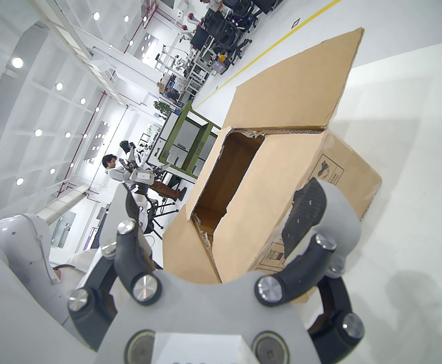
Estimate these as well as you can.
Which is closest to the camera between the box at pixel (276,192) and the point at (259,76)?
the box at pixel (276,192)
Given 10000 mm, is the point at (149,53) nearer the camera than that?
yes
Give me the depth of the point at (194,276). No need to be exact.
roughly 275 mm
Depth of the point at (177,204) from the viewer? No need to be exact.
roughly 3259 mm
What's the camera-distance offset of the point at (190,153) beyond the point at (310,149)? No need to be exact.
roughly 1853 mm
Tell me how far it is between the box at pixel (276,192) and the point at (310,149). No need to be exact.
roughly 64 mm
